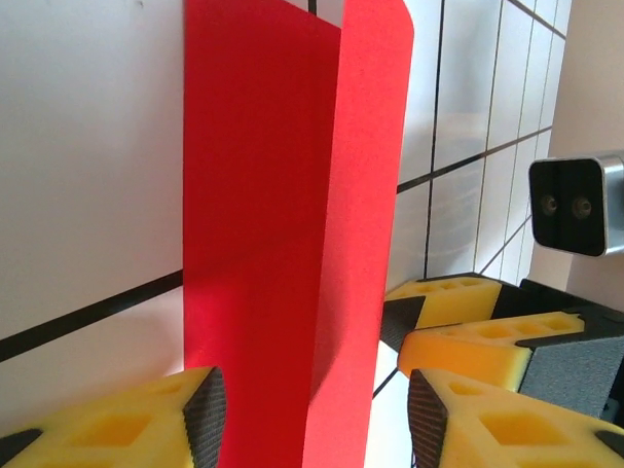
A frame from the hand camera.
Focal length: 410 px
Q: Which is nearer in depth, the point at (603, 181) or the point at (56, 113)?
A: point at (56, 113)
Q: Camera-to-point at (497, 409) range in cm? Digits only.
A: 7.0
Q: For the log: distance between the point at (497, 409) and the point at (56, 113) in cm? Digits only.
A: 9.2
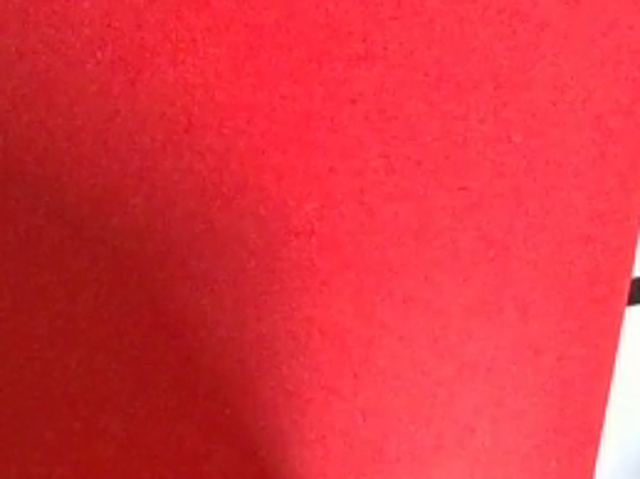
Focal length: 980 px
Q: Which is nearer in depth, the point at (500, 25) or the point at (97, 141)?
A: point at (97, 141)
Q: Camera-to-point at (408, 307) range in cm? Digits only.
A: 9.8
Q: For the log: distance between the point at (500, 25) and the point at (65, 218) in cm? Digits only.
A: 5.3
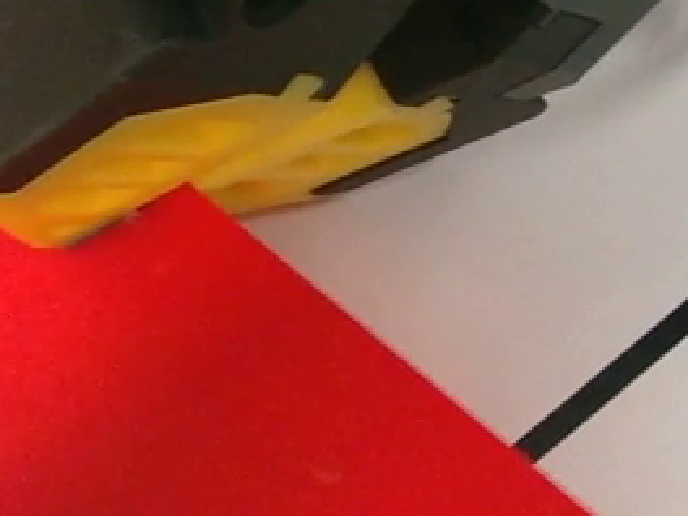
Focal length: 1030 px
Q: Which is nearer in depth, the point at (162, 115) or the point at (452, 134)?
A: point at (162, 115)
Q: Camera-to-point at (452, 14) range in cm? Digits only.
A: 11.0
Q: For the log: distance between the point at (277, 61) and the point at (452, 134) in cm? Digits only.
A: 4.3
